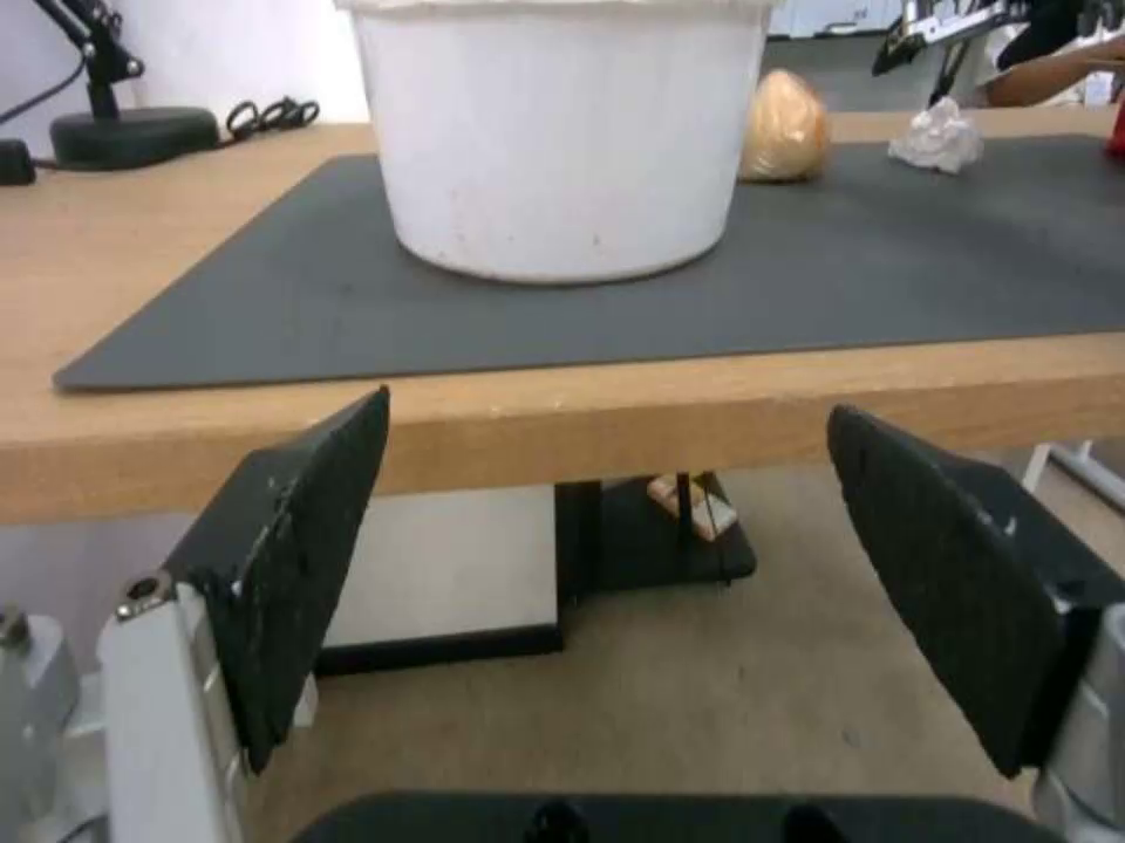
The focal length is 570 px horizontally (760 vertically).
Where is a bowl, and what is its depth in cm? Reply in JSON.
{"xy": [563, 129], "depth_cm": 23.3}
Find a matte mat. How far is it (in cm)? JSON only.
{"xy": [822, 282], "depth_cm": 28.4}
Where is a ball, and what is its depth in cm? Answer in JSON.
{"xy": [786, 125], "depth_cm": 41.4}
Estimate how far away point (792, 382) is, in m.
0.217
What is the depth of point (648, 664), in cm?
110.8
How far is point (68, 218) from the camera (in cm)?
38.9
